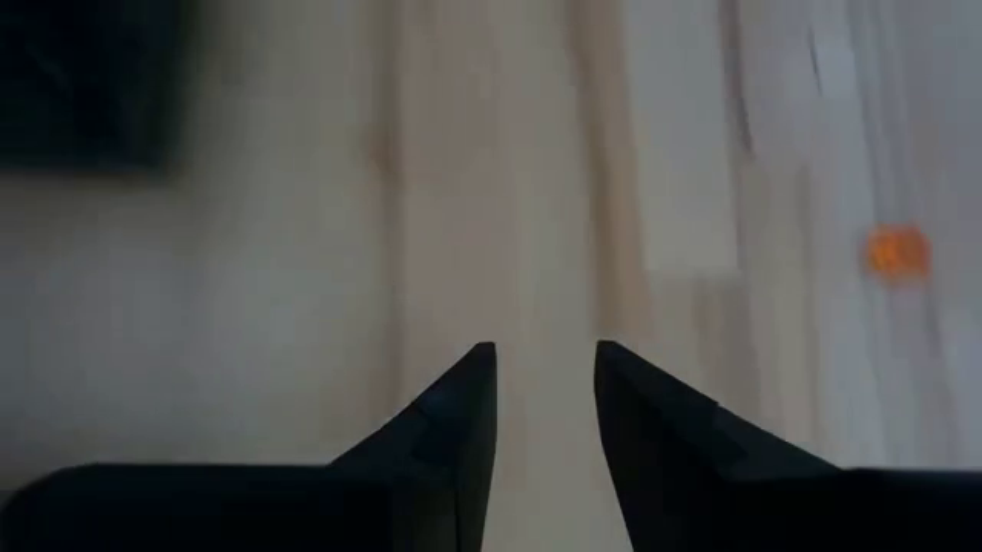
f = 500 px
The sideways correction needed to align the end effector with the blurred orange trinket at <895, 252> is 16.8 cm right.
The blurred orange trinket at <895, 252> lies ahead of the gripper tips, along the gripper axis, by 11.5 cm.
